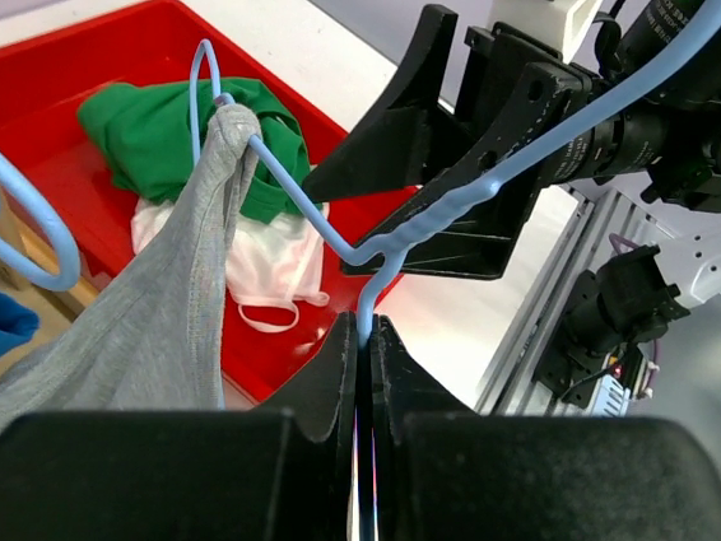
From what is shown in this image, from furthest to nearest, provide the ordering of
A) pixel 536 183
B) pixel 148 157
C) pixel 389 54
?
pixel 389 54
pixel 148 157
pixel 536 183

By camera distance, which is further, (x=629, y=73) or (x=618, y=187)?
(x=618, y=187)

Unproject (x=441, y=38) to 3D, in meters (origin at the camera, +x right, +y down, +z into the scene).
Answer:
(0.041, -0.119, 0.250)

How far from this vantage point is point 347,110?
2.295ft

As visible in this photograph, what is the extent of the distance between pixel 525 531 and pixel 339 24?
0.881 m

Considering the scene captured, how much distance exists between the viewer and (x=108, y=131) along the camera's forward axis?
0.456 meters

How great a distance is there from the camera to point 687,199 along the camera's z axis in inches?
11.49

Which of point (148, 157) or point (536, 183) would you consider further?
point (148, 157)

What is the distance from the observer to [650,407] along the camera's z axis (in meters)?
0.590

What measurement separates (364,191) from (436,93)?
0.067 meters

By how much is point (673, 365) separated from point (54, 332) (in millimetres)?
708

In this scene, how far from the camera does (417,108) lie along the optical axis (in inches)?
10.52

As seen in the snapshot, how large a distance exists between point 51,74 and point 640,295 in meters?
0.653

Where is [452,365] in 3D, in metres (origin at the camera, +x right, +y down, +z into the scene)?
(0.101, 0.104, 0.541)

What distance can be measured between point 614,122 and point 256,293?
0.347 m

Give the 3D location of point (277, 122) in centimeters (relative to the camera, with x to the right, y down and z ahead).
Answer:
(-9.0, -16.0, 53.6)

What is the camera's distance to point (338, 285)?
542 millimetres

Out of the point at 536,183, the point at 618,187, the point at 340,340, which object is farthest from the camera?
the point at 618,187

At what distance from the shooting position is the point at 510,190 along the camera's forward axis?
8.78 inches

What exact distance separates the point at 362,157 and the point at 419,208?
0.069 metres

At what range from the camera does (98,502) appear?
0.101 ft

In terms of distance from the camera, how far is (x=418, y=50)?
25.6 centimetres
